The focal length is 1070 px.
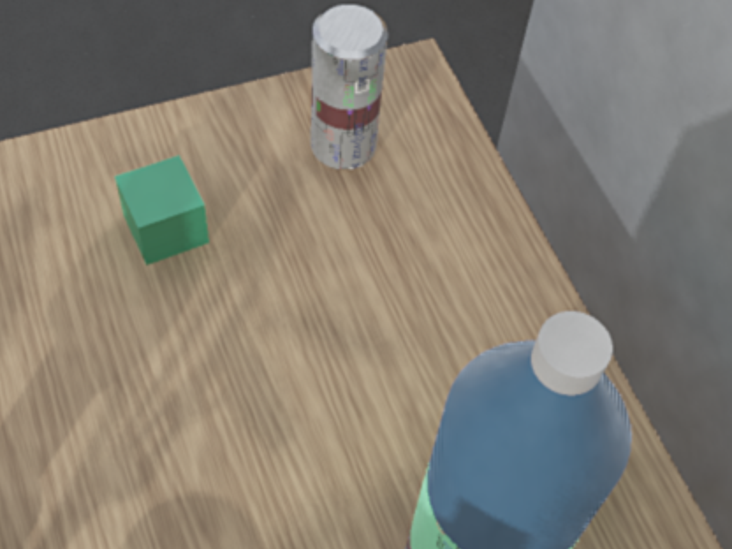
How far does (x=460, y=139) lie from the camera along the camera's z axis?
88.1 cm

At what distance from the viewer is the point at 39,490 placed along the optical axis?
70.5 cm

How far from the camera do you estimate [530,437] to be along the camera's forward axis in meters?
0.45

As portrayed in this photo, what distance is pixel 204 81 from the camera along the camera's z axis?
1.76 m

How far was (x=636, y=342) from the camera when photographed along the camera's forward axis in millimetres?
969

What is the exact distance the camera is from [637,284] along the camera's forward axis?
3.064 ft

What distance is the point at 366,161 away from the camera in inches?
33.64

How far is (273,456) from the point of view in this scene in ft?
2.38

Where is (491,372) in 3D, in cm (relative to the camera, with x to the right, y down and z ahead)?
(5.6, 4.3, 47.2)

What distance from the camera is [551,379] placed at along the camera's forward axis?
1.400 feet

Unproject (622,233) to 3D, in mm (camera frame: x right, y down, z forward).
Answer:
(227, -37, 935)
